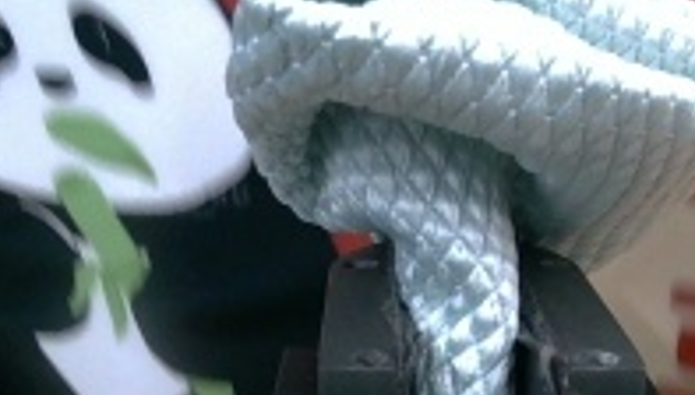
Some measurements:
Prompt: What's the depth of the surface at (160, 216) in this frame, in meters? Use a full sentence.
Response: Seen from the camera, the surface at (160, 216) lies at a depth of 0.156 m.

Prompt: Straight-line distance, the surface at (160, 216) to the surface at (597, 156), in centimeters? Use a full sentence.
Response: As the crow flies, the surface at (160, 216) to the surface at (597, 156) is 10.0 cm.

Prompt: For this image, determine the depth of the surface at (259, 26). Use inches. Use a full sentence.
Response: The distance from the camera to the surface at (259, 26) is 3.1 in.

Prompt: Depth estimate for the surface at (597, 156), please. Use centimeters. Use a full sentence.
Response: Seen from the camera, the surface at (597, 156) lies at a depth of 7.9 cm.

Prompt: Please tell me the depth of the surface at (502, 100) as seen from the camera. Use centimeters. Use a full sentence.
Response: From the lens, the surface at (502, 100) is about 7.6 cm away.

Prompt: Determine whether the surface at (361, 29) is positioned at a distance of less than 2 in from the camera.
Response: no

